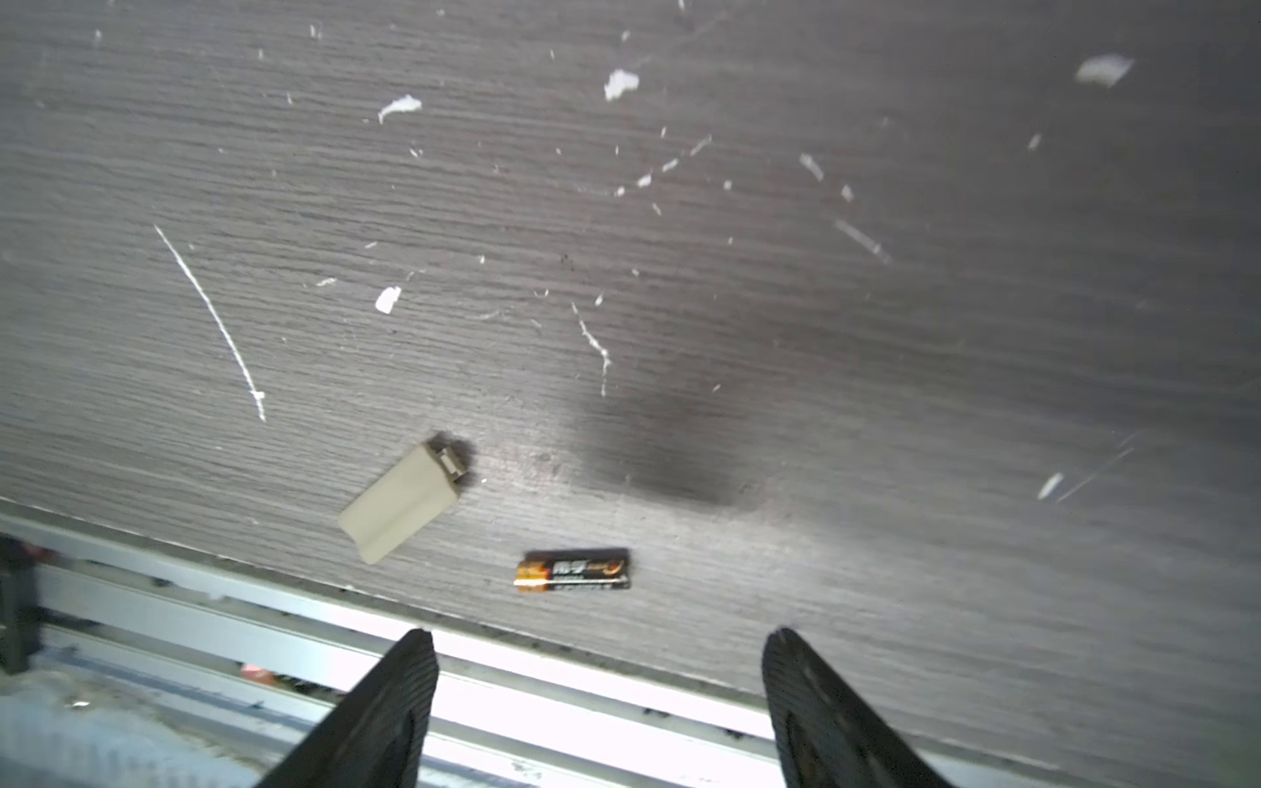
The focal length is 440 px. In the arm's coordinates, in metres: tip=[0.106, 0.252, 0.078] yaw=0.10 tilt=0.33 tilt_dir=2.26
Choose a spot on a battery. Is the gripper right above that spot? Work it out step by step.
Battery: at (573, 570)
Spot straight below the gripper: (633, 505)
Gap right in the picture: about -0.021 m
Gap up in the picture: about -0.022 m
Picture right, in the arm's axes = (cos(yaw), sin(yaw)) = (cos(0.10), sin(0.10)) = (0.995, 0.100)
Picture up, in the arm's axes = (-sin(yaw), cos(yaw)) = (-0.100, 0.995)
Move = gap right * picture right + gap up * picture up = -0.021 * (0.995, 0.100) + (-0.022) * (-0.100, 0.995) = (-0.019, -0.024) m
Goal = tip + move = (0.106, 0.252) + (-0.019, -0.024) = (0.087, 0.228) m
Length of the move = sqrt((-0.019)^2 + (-0.024)^2) = 0.031 m
Lined up (within 0.02 m)? 0.031 >= 0.02, so no
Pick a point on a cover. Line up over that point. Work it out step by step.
Cover: at (402, 501)
Spot straight below the gripper: (633, 505)
Gap right in the picture: about -0.086 m
Gap up in the picture: about 0.000 m
Picture right, in the arm's axes = (cos(yaw), sin(yaw)) = (cos(0.10), sin(0.10)) = (0.995, 0.100)
Picture up, in the arm's axes = (-sin(yaw), cos(yaw)) = (-0.100, 0.995)
Move = gap right * picture right + gap up * picture up = -0.086 * (0.995, 0.100) + 0.000 * (-0.100, 0.995) = (-0.086, -0.009) m
Goal = tip + move = (0.106, 0.252) + (-0.086, -0.009) = (0.020, 0.243) m
Length of the move = sqrt((-0.086)^2 + (-0.009)^2) = 0.086 m
Already lined up (within 0.02 m)? 0.086 >= 0.02, so no
